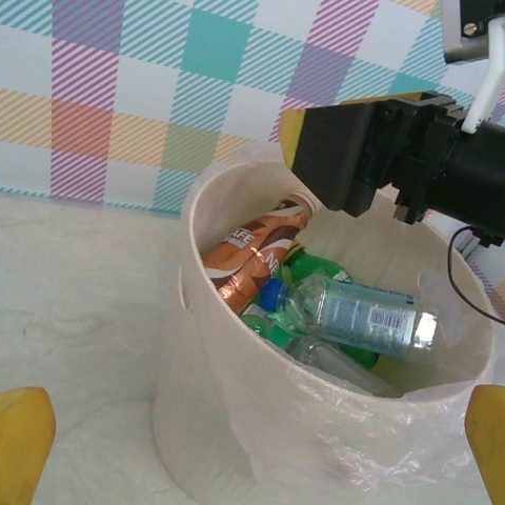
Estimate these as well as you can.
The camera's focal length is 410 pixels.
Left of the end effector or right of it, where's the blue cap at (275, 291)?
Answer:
right
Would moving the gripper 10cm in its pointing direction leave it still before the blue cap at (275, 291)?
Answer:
yes
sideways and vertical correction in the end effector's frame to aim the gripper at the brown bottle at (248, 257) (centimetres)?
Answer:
0.7cm to the left, then 9.1cm down
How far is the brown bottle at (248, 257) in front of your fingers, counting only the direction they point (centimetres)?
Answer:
about 26.0cm
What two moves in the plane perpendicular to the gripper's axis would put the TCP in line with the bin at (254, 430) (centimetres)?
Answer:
0.2cm to the left, then 13.6cm down
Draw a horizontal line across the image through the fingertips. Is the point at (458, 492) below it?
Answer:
yes
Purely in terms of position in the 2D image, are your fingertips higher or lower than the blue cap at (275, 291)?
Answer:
lower
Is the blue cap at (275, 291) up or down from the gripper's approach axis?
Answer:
down
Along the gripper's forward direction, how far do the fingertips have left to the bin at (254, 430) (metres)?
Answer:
about 0.112m
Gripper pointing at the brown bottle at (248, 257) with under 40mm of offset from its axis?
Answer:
no
